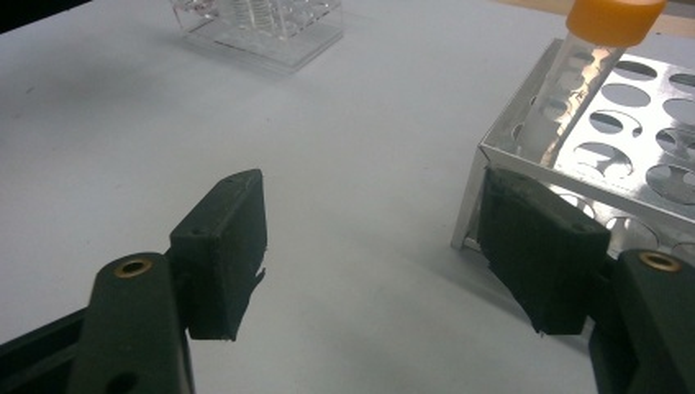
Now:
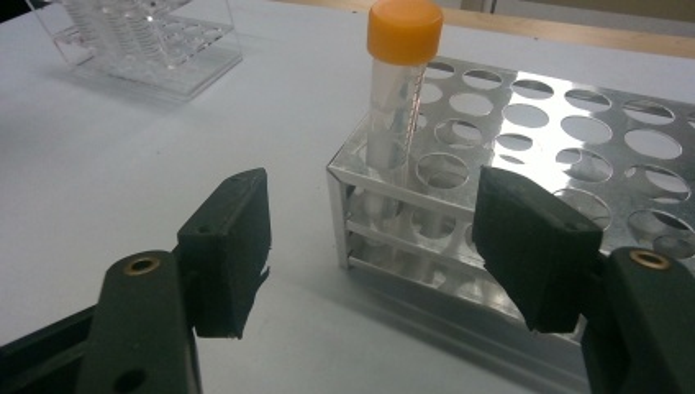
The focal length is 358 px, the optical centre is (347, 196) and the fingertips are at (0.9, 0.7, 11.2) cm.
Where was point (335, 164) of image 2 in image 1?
[486, 143]
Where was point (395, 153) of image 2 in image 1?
[553, 137]
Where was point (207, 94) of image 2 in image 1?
[310, 67]
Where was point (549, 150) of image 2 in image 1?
out of view
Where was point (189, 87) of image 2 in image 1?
[294, 60]
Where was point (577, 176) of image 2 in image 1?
out of view
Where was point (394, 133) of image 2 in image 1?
[558, 116]
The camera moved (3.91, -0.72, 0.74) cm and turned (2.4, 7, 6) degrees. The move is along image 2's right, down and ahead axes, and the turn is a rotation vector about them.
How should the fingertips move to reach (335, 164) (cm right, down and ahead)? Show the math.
Match in image 1: (486, 143)
Lens distortion: small
Without the rotation = (486, 143) rotated by (-2.4, -7, -6) degrees = (432, 149)
Disparity in x = 432 - 335 = 97 px
Pixels from centre = 432 - 347 = 85 px
Depth = (focal length * move right - pixels from centre * move ahead) / disparity = (358 * 3.91 - 85 * 0.74) / 97 = (1399.78 - 62.9) / 97 = 1336.88 / 97 = 13.8 cm
Right of the camera = (x - centre x) * depth / focal length = (335 - 347) * 13.8 / 358 = -0.5 cm
Down from the camera = (y - centre y) * depth / focal length = (164 - 196) * 13.8 / 358 = -1.2 cm
From the fingertips = (right, down, depth) - fingertips = (-0.5, -1.2, 13.8) - (0.9, 0.7, 11.2) = (-1.4, -1.9, 2.6) cm
Between the fingers? no
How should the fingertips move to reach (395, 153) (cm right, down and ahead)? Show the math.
Match in image 1: (553, 137)
Lens distortion: small
Without the rotation = (553, 137) rotated by (-2.4, -7, -6) degrees = (491, 138)
Disparity in x = 491 - 395 = 96 px
Pixels from centre = 491 - 347 = 144 px
Depth = (focal length * move right - pixels from centre * move ahead) / disparity = (358 * 3.91 - 144 * 0.74) / 96 = (1399.78 - 106.56) / 96 = 1293.22 / 96 = 13.5 cm
Right of the camera = (x - centre x) * depth / focal length = (395 - 347) * 13.5 / 358 = 1.8 cm
Down from the camera = (y - centre y) * depth / focal length = (153 - 196) * 13.5 / 358 = -1.6 cm
From the fingertips = (right, down, depth) - fingertips = (1.8, -1.6, 13.5) - (0.9, 0.7, 11.2) = (0.9, -2.3, 2.3) cm
Between the fingers? no
